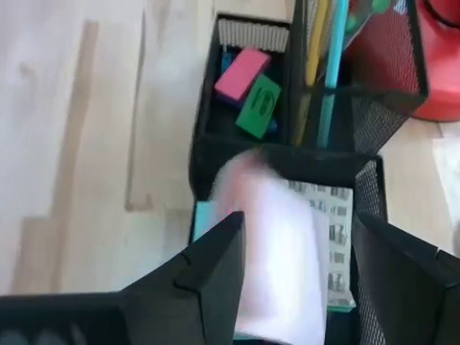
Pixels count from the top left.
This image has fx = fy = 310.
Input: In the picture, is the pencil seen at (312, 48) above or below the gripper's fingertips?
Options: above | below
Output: above
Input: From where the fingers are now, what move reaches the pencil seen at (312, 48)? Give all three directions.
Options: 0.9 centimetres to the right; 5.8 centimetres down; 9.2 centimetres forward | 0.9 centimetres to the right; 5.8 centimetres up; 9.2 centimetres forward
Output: 0.9 centimetres to the right; 5.8 centimetres up; 9.2 centimetres forward
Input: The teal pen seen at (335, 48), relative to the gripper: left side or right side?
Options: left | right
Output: right
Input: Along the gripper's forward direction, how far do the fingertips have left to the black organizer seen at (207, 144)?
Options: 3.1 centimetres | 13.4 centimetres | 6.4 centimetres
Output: 6.4 centimetres
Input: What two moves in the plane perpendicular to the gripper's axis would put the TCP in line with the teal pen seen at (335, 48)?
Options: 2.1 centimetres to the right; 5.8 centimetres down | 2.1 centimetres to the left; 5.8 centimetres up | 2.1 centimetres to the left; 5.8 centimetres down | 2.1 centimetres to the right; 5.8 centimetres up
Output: 2.1 centimetres to the right; 5.8 centimetres up
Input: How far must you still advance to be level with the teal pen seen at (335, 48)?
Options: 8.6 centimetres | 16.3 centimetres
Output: 8.6 centimetres
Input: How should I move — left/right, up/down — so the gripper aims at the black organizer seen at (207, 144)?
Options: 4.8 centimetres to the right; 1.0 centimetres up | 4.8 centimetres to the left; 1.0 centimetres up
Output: 4.8 centimetres to the left; 1.0 centimetres up
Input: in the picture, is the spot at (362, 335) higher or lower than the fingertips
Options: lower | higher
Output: lower
